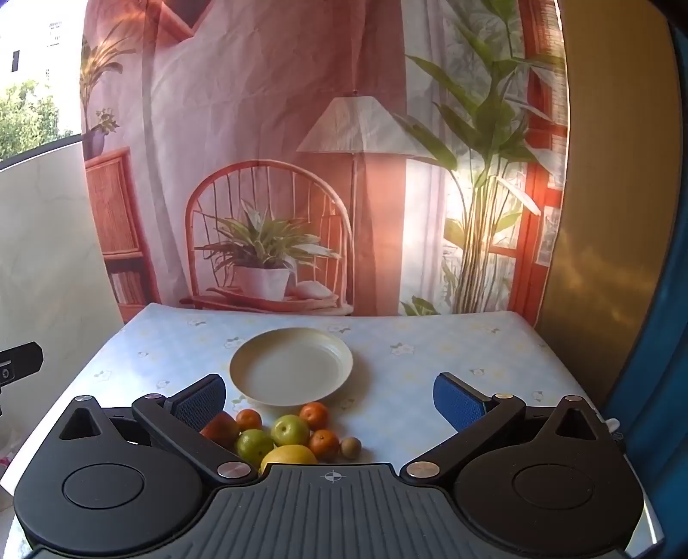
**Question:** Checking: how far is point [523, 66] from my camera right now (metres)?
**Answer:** 0.449 metres

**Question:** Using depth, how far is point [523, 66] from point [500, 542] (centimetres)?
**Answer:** 77.4 centimetres

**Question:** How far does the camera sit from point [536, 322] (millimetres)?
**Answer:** 725 millimetres

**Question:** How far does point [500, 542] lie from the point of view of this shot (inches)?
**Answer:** 1.4 inches

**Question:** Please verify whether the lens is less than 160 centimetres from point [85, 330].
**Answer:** yes

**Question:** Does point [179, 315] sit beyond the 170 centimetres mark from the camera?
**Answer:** no

